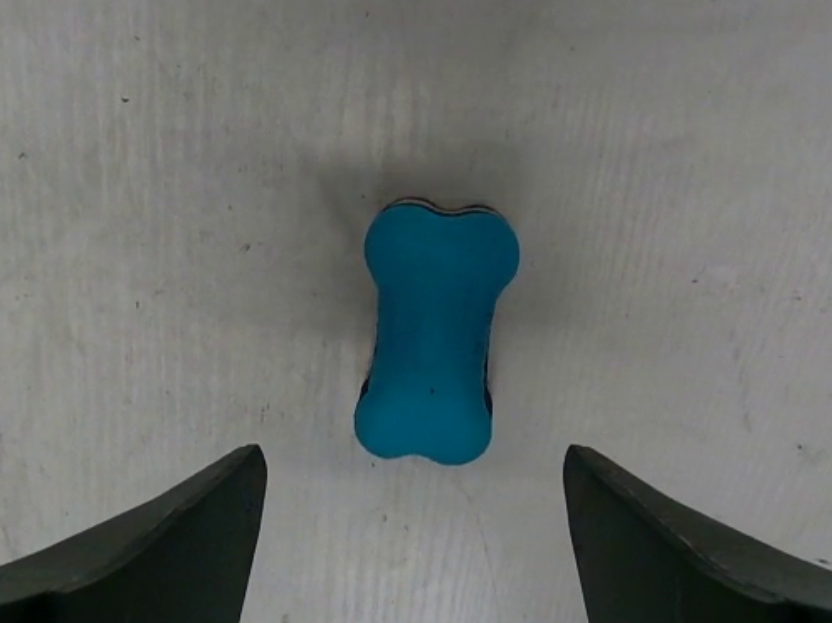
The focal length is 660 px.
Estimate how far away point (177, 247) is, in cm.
19.2
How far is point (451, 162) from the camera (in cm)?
18.0
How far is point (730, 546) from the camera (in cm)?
9.0
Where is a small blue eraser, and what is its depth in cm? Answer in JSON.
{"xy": [439, 262], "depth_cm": 16.9}
